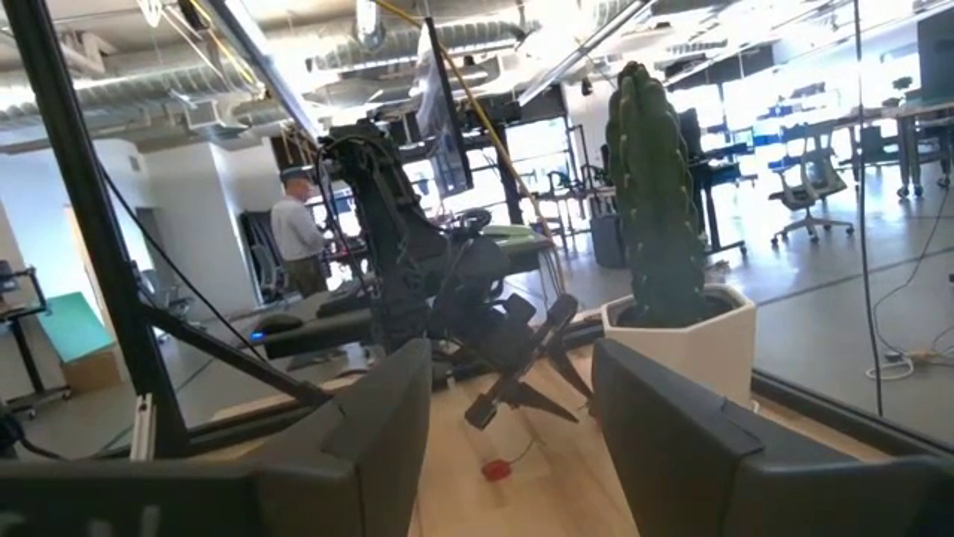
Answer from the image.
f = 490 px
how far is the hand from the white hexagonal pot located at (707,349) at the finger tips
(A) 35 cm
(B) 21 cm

(A)

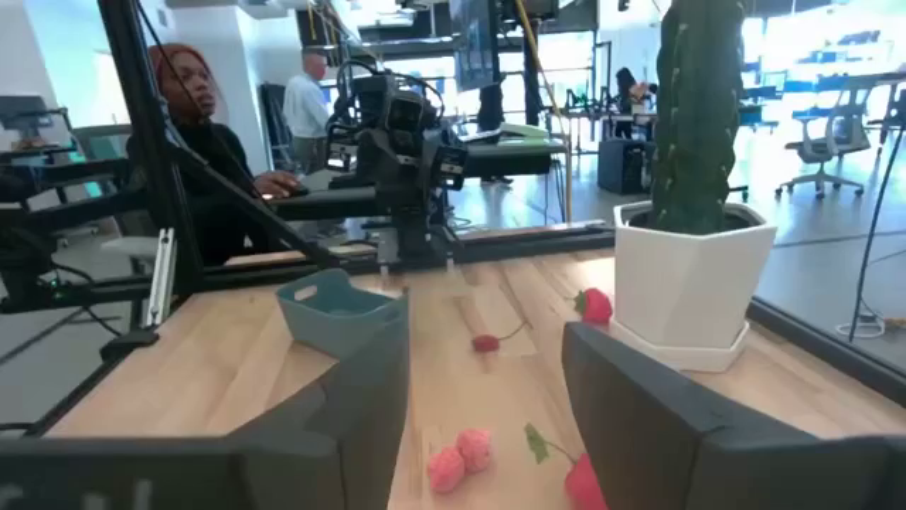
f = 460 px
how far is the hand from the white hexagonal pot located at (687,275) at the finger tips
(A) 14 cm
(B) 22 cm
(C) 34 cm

(C)

